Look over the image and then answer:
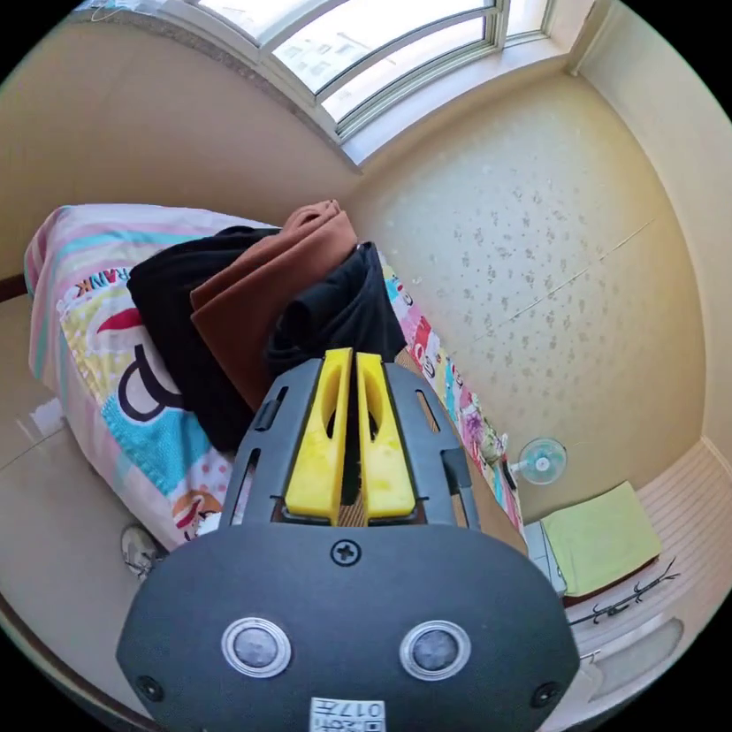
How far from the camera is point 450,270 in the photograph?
149.1cm

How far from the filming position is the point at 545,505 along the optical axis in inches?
68.78

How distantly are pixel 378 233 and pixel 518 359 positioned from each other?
128.5 centimetres

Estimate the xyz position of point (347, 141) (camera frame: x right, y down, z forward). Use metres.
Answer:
(-0.096, -1.351, 1.121)

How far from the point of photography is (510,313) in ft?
4.780

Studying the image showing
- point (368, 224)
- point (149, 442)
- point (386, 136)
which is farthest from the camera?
point (368, 224)

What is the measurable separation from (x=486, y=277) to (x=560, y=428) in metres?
1.295

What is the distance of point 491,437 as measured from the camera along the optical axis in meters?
1.314

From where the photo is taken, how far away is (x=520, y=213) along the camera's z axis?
1213mm

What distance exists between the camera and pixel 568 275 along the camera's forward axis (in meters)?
1.238

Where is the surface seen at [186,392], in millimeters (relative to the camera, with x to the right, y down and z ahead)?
(-208, 32, 243)

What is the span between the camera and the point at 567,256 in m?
1.198

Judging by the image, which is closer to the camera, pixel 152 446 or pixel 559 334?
pixel 152 446

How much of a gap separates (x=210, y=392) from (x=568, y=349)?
1.947 metres

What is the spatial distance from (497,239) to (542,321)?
2.005 ft

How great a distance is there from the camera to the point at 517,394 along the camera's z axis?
1609 millimetres

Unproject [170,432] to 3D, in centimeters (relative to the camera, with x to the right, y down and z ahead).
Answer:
(-21.6, 7.6, 21.8)

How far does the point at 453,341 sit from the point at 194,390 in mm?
1621

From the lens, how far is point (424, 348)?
4.226 ft

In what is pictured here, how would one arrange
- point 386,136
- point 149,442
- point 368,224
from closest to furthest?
point 149,442, point 386,136, point 368,224

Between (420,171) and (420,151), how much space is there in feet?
0.492

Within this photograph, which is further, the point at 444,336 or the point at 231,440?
the point at 444,336

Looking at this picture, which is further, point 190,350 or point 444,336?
point 444,336
